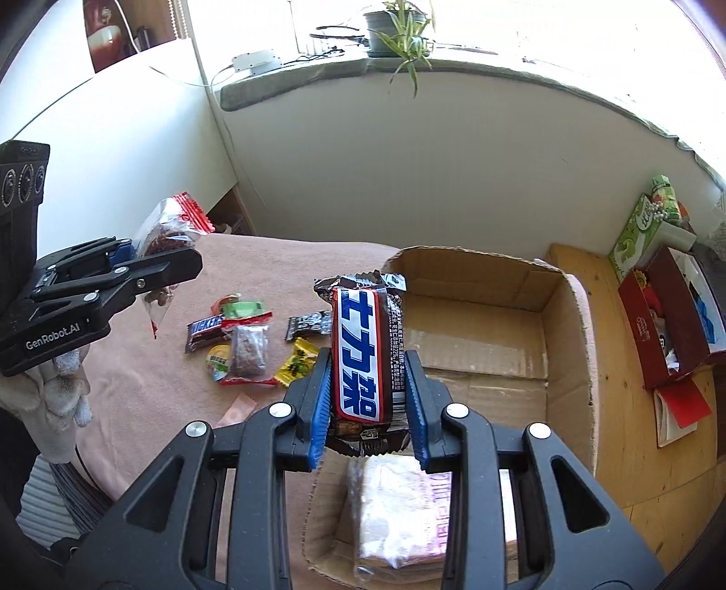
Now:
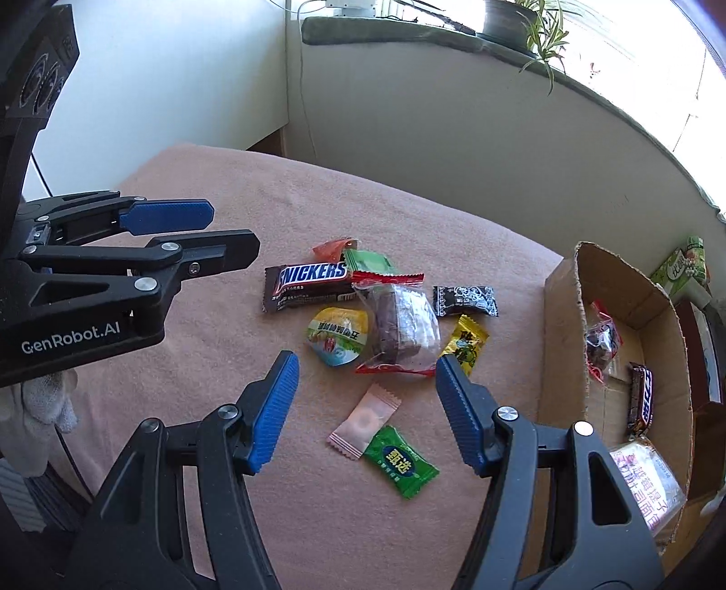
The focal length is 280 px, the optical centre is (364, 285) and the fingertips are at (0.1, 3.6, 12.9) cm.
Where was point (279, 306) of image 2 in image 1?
[192, 348]
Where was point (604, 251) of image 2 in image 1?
[436, 249]
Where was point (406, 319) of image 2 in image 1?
[243, 348]
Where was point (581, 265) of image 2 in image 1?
[410, 269]
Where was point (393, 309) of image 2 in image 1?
[236, 342]
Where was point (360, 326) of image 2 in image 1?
[227, 355]
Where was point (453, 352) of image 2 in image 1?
[288, 367]
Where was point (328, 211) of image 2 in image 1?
[229, 274]
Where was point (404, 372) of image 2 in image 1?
[249, 383]
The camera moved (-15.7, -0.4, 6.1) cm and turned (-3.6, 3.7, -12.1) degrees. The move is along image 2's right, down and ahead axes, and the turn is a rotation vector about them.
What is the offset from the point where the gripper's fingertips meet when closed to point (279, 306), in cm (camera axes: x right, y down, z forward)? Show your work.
Match in image 1: (192, 348)
Lens distortion: too large to triangulate
Estimated depth ≈ 19.0 cm
Right of the camera ≈ -6.0 cm
Down from the camera ≈ 1.4 cm
From the fingertips = (right, down, depth) - fingertips = (-6.0, 1.4, 19.0) - (0.1, 3.6, 12.9) = (-6.1, -2.2, 6.1) cm
Between the fingers? no
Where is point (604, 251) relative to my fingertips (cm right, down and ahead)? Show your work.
Match in image 1: (436, 249)
Lens distortion: too large to triangulate
Estimated depth ≈ 17.8 cm
Right of the camera ≈ 21.2 cm
Down from the camera ≈ -3.0 cm
From the fingertips = (right, down, depth) - fingertips = (21.2, -3.0, 17.8) - (0.1, 3.6, 12.9) = (21.1, -6.6, 4.9) cm
Between the fingers? no
